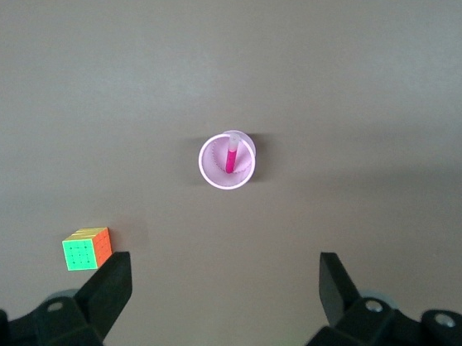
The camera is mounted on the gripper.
- I need the approach-axis distance from the fingertips to the cup. Answer in millimetres. Roughly is fine.
- 405 mm
- How much higher or lower than the tool line is the cup, as seen by the wrist camera, in millimetres? Roughly is fine.
- 9 mm up
